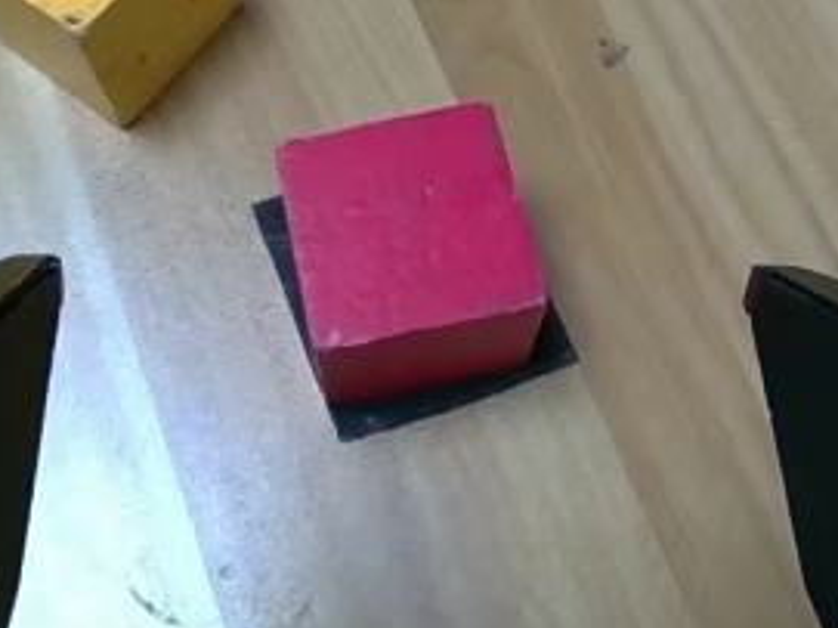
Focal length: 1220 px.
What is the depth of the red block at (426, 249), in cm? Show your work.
Real size: about 4.1 cm
Edges: (298, 277), (531, 228)
Apparent size = sqrt((531 - 298)^2 + (277 - 228)^2) = 238 px
Distance = focal length * real size / apparent size = 1220 * 4.1 / 238 = 21.0 cm
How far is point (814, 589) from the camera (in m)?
0.11
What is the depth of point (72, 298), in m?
0.25
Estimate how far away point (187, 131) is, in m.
0.27
